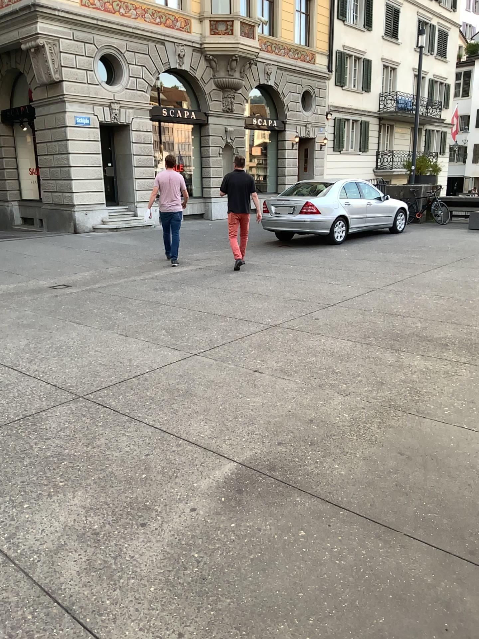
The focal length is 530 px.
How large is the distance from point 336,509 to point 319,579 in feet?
1.45

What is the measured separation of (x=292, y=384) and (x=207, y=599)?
81.5 inches

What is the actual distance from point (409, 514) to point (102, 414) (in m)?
1.96

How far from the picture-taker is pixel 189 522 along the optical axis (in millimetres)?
2316

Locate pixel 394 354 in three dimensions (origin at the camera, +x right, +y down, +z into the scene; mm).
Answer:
(1268, 304, 4387)

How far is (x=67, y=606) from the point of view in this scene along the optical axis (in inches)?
73.6

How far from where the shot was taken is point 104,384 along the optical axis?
3902 millimetres

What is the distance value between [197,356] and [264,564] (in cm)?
253

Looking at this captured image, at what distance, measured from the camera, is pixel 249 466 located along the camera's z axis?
2.75m

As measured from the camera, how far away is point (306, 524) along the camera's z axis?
7.48 feet

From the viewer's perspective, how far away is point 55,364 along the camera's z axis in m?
4.34

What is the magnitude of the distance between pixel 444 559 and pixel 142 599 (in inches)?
45.2

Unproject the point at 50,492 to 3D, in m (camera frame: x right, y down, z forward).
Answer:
(-0.92, 0.84, 2.56)

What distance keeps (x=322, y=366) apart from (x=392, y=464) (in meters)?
1.50

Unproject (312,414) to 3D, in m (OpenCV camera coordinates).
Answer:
(0.45, 0.61, 3.33)

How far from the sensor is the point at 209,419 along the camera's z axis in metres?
3.30

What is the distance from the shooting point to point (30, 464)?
2.81 metres

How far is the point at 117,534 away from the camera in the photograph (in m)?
2.25
